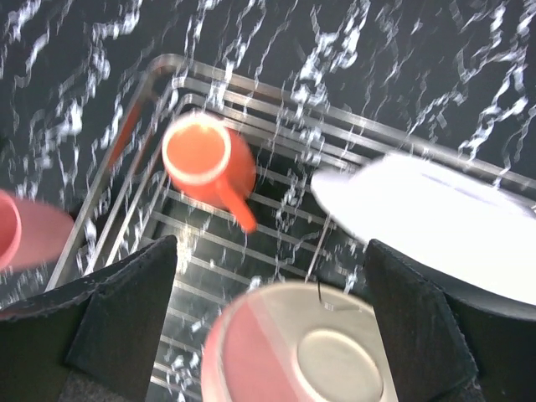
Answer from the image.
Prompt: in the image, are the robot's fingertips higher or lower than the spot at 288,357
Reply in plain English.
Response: In the image, the robot's fingertips appear higher than the spot at 288,357.

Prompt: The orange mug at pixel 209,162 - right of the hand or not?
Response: No.

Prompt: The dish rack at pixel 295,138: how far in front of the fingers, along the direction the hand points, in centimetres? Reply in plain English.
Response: Moving straight along its axis, the tool tip reaches the level of the dish rack at pixel 295,138 after 23.9 centimetres.

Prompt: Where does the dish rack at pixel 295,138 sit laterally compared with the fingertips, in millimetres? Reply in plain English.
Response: The sideways correction needed to align the end effector with the dish rack at pixel 295,138 is 32 millimetres to the right.

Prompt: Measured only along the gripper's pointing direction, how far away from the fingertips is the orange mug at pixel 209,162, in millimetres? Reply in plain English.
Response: The approach-axis offset between the TCP and the orange mug at pixel 209,162 is 118 millimetres.

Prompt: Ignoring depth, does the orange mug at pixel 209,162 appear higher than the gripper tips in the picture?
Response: Yes.

